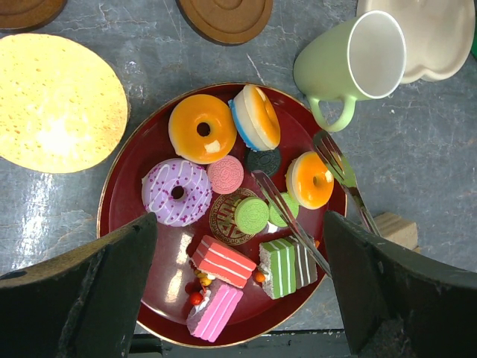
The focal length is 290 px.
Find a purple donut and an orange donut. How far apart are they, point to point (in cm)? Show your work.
Purple donut: at (176, 186), depth: about 28.6 cm
Orange donut: at (203, 130), depth: about 29.3 cm
Gap in the image plane: about 6.1 cm
Depth gap = 29.3 - 28.6 = 0.7 cm
Distance = sqrt(gap in the image plane^2 + depth gap^2) = sqrt(6.1^2 + 0.7^2) = 6.1 cm
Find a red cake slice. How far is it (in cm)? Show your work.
Position in the image: (216, 259)
Edge pixels: (197, 248), (248, 278)
Span in the image = sqrt((248 - 197)^2 + (278 - 248)^2) = 59 px
True span: about 6.9 cm
Depth = focal length * true span / span in the image = 290 * 6.9 / 59 = 33.9 cm
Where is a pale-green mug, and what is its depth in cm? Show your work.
Position in the image: (329, 77)
Edge pixels: (327, 32), (376, 98)
Span in the image = sqrt((376 - 327)^2 + (98 - 32)^2) = 82 px
True span: about 8.4 cm
Depth = focal length * true span / span in the image = 290 * 8.4 / 82 = 29.7 cm
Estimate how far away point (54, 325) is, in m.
0.069
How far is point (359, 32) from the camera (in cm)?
30.1
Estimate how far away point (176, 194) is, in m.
0.302
